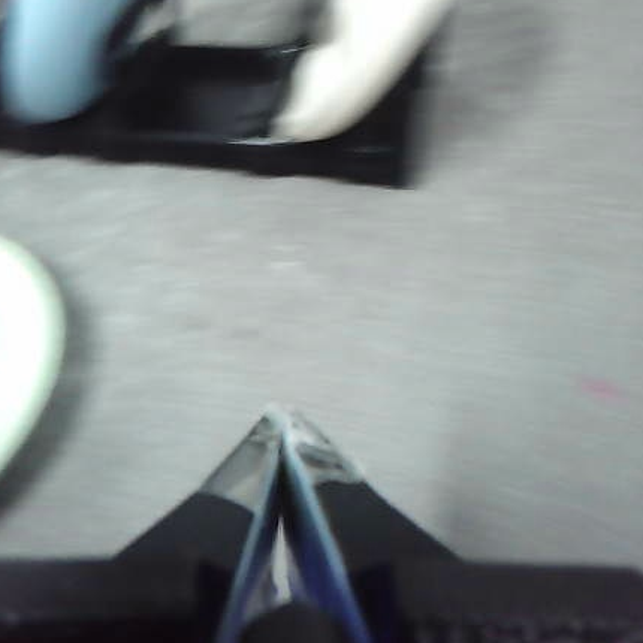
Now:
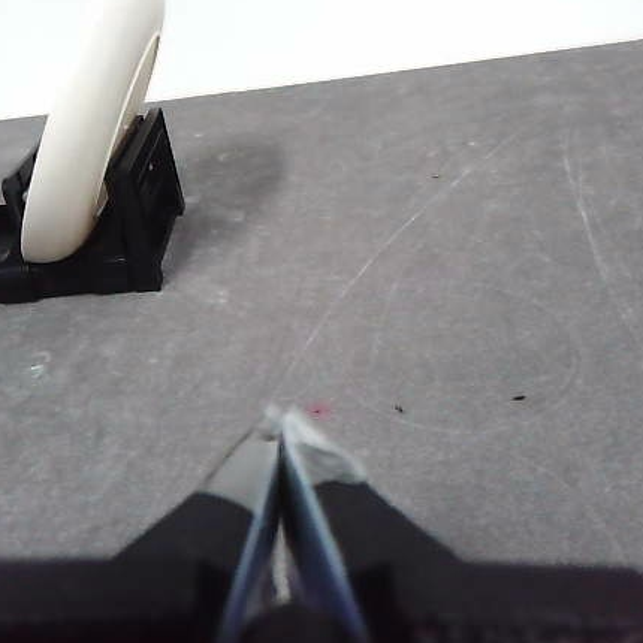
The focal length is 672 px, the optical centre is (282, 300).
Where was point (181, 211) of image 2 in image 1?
[439, 86]
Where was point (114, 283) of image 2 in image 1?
[365, 174]
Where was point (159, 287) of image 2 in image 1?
[413, 187]
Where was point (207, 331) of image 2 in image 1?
[470, 257]
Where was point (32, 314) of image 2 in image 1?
[277, 194]
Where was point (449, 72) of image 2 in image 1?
out of view
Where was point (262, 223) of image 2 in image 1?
[532, 117]
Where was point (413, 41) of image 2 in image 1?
out of view
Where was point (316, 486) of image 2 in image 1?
on the gripper
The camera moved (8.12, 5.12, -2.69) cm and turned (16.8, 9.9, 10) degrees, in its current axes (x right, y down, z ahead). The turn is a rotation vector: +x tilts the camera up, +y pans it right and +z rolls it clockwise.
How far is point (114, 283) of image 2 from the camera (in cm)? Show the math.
Same point in image 1: (365, 174)
Lens distortion: small
Corrected for the turn = (365, 174) rotated by (-16.8, -9.9, -10) degrees = (242, 370)
Disparity in x = 242 - 114 = 128 px
Pixels from centre = 242 - 282 = -40 px
Depth = (focal length × move right - pixels from centre × move ahead) / disparity = (672 × 8.12 - (-40) × (-2.69)) / 128 = (5456.64 - 107.6) / 128 = 5349.04 / 128 = 41.8 cm
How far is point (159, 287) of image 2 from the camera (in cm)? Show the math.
Same point in image 1: (413, 187)
Lens distortion: small
Corrected for the turn = (413, 187) rotated by (-16.8, -9.9, -10) degrees = (290, 375)
Disparity in x = 290 - 159 = 131 px
Pixels from centre = 290 - 282 = 8 px
Depth = (focal length × move right - pixels from centre × move ahead) / disparity = (672 × 8.12 - 8 × (-2.69)) / 131 = (5456.64 - (-21.52)) / 131 = 5478.16 / 131 = 41.8 cm
